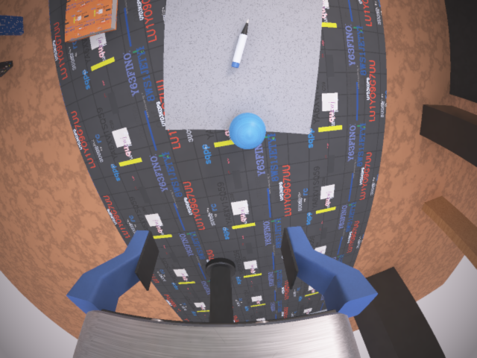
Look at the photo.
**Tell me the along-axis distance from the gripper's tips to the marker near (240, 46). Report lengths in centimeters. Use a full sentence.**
Moving straight along its axis, the tool tip reaches the level of the marker near (240, 46) after 31.8 centimeters.

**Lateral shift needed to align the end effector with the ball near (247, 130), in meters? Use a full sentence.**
The arm's lateral step to align the jaws with the ball near (247, 130) is 0.036 meters right.

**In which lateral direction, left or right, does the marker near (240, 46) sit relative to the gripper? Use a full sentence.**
To reach the marker near (240, 46), the hand has to go right.

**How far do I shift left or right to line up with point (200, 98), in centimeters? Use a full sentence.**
To line the gripper up with point (200, 98), it needs to move 4.7 centimeters left.

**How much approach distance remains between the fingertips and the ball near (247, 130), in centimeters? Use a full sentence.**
The approach depth from the fingertips to the ball near (247, 130) is about 25.9 centimeters.

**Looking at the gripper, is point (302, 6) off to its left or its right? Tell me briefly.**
In this image, point (302, 6) sits on the gripper's right.

